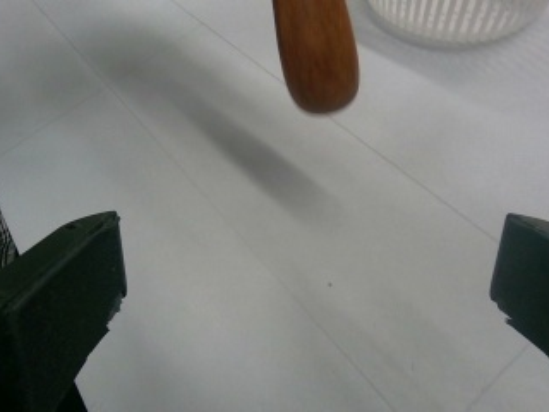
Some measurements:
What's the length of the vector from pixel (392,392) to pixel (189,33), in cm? 29 centimetres.
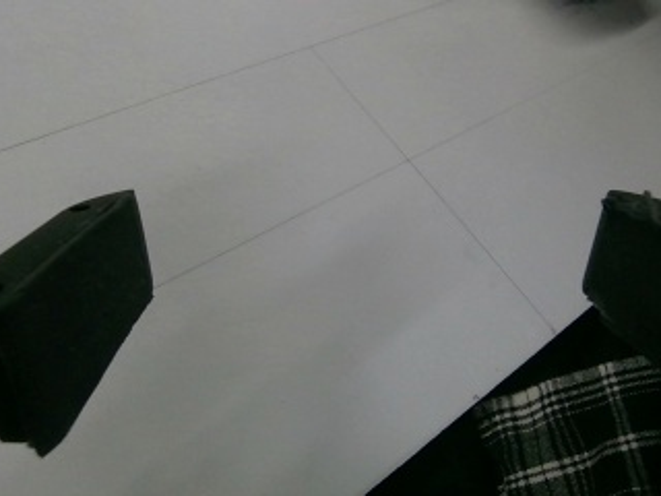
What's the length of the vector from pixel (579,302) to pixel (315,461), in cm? 14 centimetres.
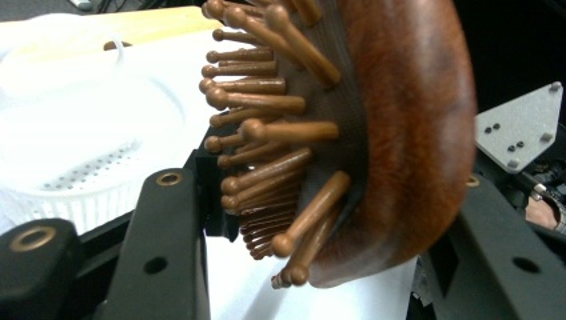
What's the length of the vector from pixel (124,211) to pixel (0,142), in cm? 11 centimetres.
